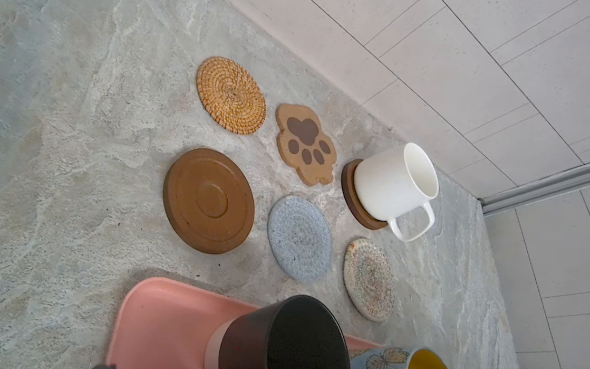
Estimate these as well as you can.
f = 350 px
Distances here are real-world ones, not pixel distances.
Pixel (270, 96) to pixel (385, 119), how far? Roughly is fine.
333 mm
What depth does the camera see pixel (270, 96) at? Roughly is fine.
520 mm
Give me the range from the camera to pixel (249, 287). Roughly is fine.
384 mm
Compare pixel (348, 159) with pixel (158, 317): which one is closer to the camera?
pixel (158, 317)
In three-dimensional space, how far apart are pixel (348, 159) and pixel (532, 48)? Roughly is fine.
332 mm
Distance of pixel (123, 301) relative to pixel (249, 287)? Roughly is fine.
140 mm
i need the depth for pixel (123, 301)
Roughly is fine.
280 mm
